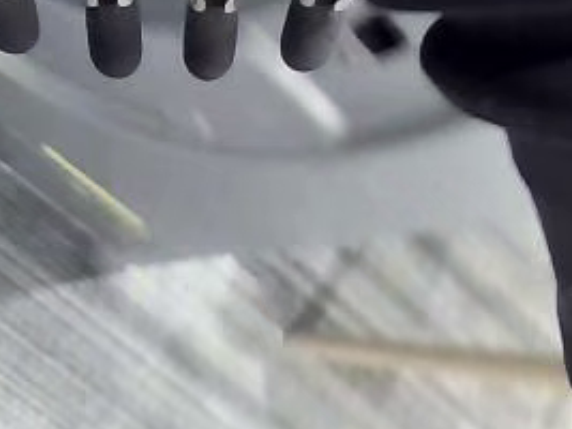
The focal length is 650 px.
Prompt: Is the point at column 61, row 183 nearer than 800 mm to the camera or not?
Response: Yes.

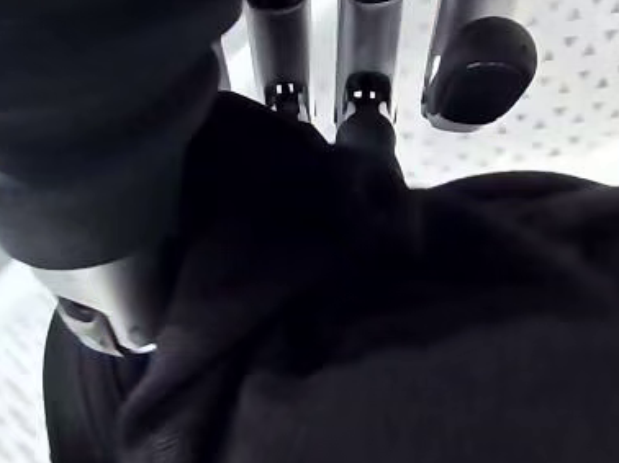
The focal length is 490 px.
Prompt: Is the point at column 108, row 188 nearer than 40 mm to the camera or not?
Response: No.

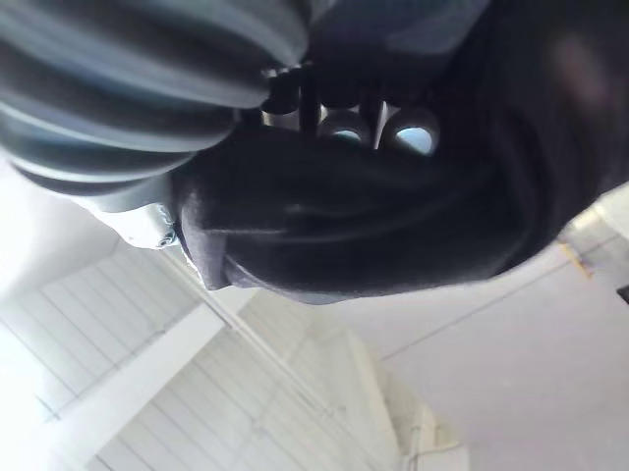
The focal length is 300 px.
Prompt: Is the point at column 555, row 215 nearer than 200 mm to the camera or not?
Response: Yes.

